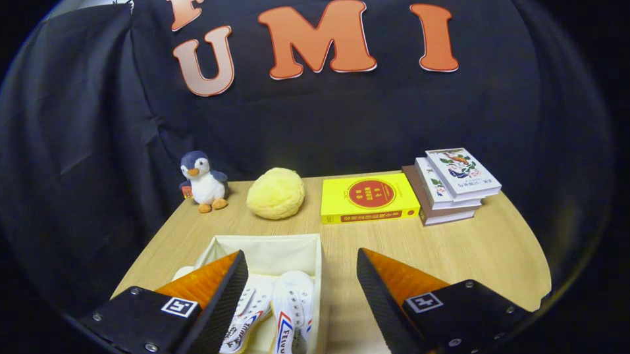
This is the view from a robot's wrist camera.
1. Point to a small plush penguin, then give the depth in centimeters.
(205,181), 63 cm
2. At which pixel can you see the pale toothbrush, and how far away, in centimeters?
I don't see any pale toothbrush in this image.
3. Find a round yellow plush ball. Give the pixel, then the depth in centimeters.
(274,192), 54 cm
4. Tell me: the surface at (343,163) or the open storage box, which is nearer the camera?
Comparing the surface at (343,163) with the open storage box, the nearer to the camera is the open storage box.
